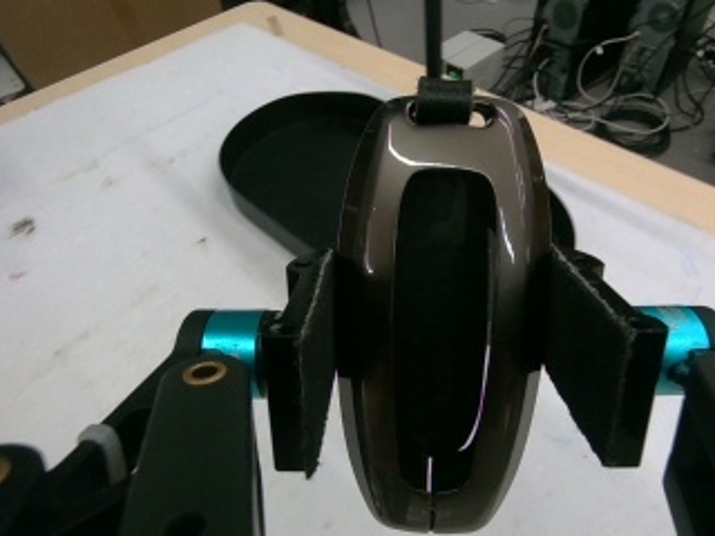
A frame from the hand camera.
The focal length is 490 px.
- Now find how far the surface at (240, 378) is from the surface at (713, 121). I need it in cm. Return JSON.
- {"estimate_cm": 191.1}
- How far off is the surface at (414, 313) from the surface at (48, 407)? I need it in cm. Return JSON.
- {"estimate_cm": 29.1}
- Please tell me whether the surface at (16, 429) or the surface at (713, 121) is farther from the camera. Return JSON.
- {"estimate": "surface at (713, 121)"}
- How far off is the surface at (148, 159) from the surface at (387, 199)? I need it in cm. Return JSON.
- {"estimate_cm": 41.5}
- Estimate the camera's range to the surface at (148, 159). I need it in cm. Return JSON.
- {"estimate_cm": 45.0}
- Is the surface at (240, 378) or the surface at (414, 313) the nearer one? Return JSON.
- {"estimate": "surface at (240, 378)"}
